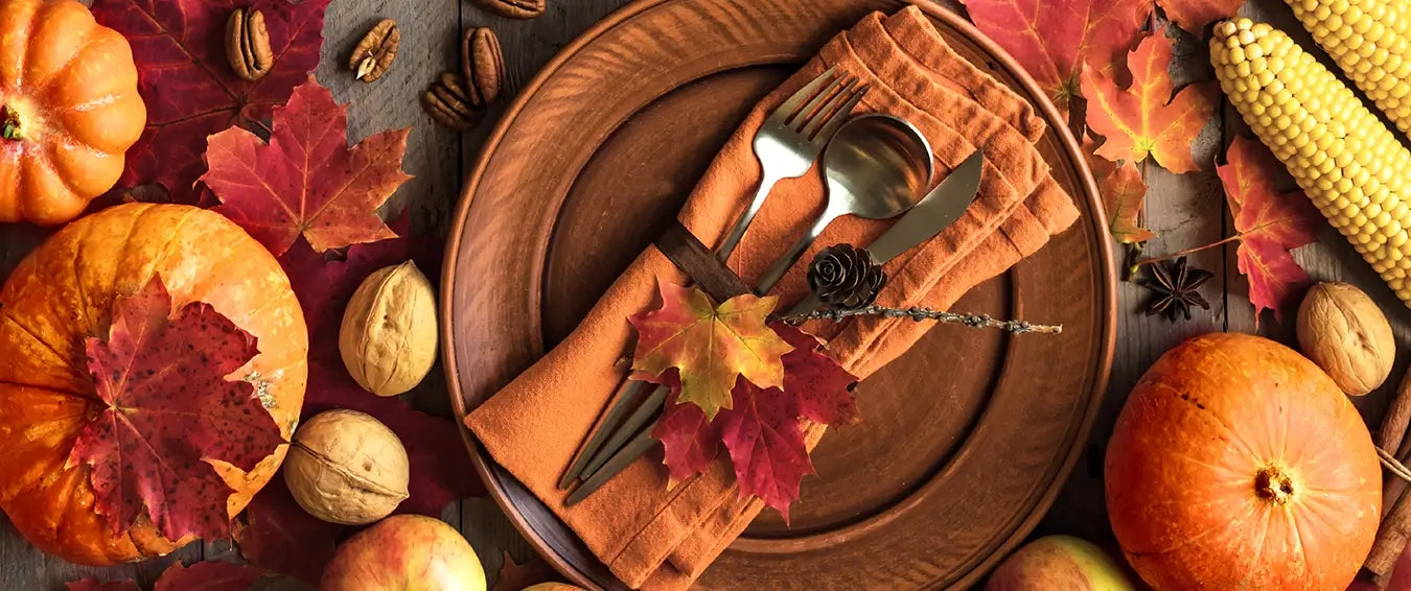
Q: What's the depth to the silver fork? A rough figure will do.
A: Depth: 55 centimeters.
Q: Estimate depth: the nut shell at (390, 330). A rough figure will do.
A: Approximately 55 centimeters.
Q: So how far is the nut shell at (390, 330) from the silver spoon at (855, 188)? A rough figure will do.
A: roughly 19 centimeters
